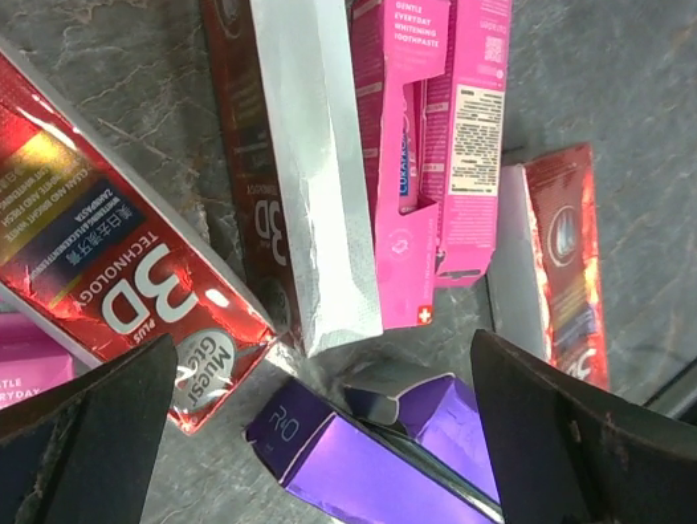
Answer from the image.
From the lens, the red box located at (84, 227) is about 18.0 cm away.
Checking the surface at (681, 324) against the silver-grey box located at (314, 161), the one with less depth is the silver-grey box located at (314, 161).
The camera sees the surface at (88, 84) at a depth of 20.7 cm.
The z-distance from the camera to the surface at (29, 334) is 19.4 cm.
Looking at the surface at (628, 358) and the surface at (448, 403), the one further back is the surface at (628, 358).
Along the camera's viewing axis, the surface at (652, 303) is 43.2 cm out.
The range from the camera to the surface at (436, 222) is 26.5 cm.
